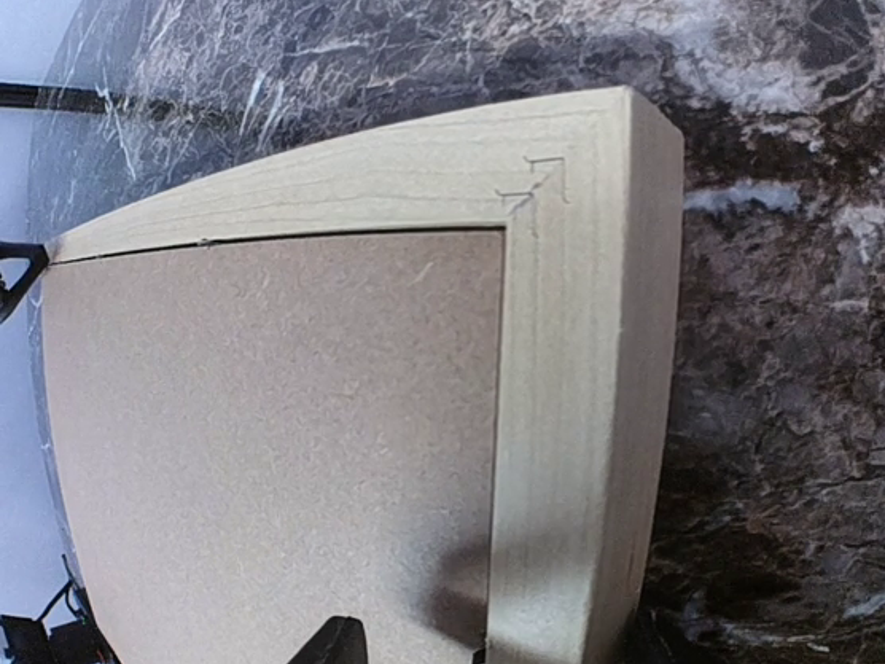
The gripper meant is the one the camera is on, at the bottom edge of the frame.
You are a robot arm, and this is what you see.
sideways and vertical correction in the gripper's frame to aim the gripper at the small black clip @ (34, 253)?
12.7 inches left and 1.5 inches up.
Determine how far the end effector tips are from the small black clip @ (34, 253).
15.5 inches.
